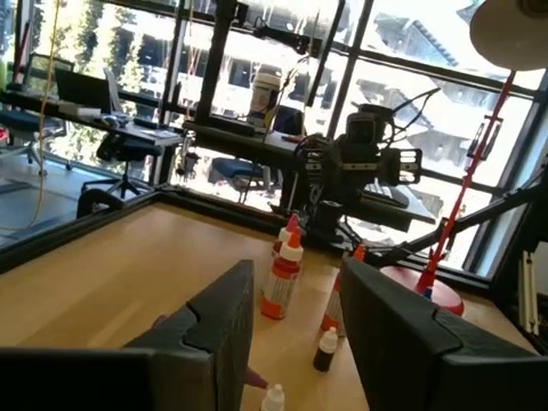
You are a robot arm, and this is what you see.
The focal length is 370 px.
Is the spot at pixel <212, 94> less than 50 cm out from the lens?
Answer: no
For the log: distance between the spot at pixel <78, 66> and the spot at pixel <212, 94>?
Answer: 289.2 cm
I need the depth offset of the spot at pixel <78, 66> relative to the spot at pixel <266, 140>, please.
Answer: 214.7 cm
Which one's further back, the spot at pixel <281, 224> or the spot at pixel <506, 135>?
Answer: the spot at pixel <506, 135>
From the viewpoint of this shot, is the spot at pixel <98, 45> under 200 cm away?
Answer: no
